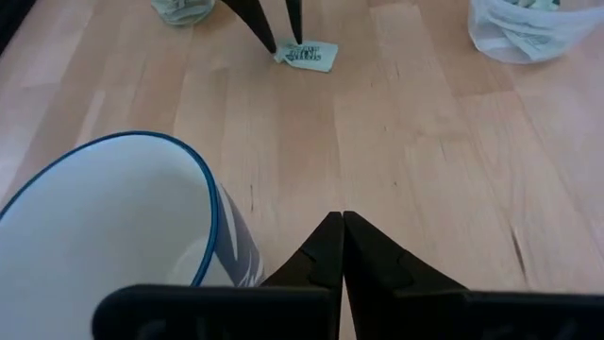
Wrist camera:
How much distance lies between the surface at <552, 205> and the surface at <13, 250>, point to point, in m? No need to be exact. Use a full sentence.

Between the surface at <552, 205> and the surface at <13, 250>, the distance is 0.27 meters.

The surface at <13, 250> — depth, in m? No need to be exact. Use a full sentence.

The surface at <13, 250> lies at roughly 0.10 meters from the camera.

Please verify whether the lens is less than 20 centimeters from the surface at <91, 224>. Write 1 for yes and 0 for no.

1

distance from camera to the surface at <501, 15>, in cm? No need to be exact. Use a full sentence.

The camera is separated from the surface at <501, 15> by 21 centimeters.

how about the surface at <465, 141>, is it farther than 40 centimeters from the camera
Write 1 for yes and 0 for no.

0

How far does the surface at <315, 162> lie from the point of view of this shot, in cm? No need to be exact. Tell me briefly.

The surface at <315, 162> sits 23 centimeters from the camera.

